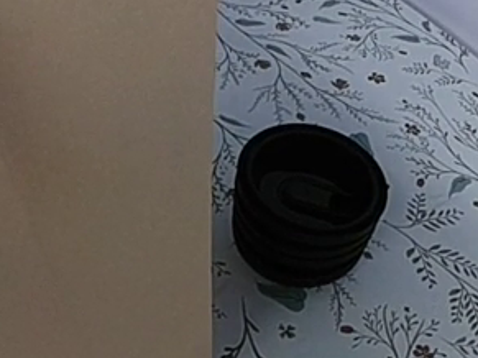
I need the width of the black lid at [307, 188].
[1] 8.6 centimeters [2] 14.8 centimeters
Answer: [1]
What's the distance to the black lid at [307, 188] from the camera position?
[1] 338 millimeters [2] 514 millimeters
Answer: [1]
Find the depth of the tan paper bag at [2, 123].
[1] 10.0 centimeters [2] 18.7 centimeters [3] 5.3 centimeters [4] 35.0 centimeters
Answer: [1]
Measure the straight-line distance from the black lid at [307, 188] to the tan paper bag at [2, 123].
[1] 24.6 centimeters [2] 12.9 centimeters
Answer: [1]
